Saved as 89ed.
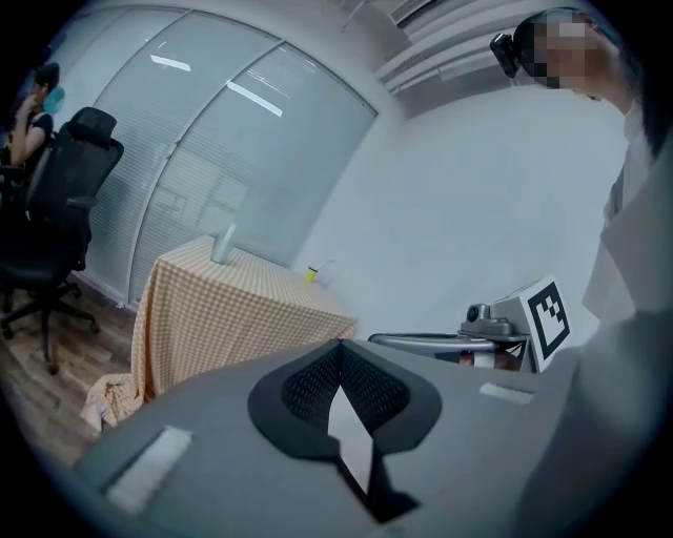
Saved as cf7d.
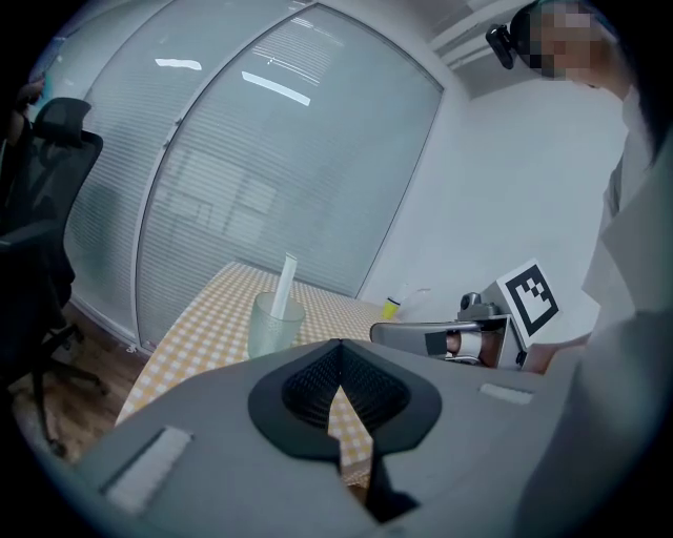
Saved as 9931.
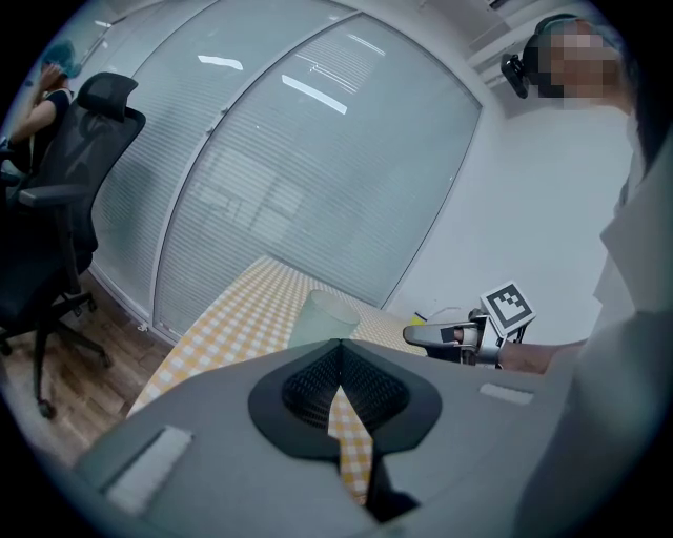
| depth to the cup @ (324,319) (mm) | 175 |
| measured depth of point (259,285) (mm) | 337 |
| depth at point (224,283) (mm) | 595 |
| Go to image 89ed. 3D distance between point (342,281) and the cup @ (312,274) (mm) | 221 |
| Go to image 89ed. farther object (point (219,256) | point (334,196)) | point (334,196) |
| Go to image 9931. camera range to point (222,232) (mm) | 551 |
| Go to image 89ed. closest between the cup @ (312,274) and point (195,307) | point (195,307) |
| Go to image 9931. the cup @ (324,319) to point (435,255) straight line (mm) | 728 |
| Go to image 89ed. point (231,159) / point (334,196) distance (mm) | 750 |
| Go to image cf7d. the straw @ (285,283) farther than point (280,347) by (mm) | 39 |
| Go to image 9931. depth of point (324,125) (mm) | 523 |
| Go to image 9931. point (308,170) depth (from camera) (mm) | 562 |
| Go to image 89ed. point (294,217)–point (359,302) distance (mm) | 722 |
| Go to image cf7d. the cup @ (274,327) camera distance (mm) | 193 |
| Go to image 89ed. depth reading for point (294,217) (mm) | 1059 |
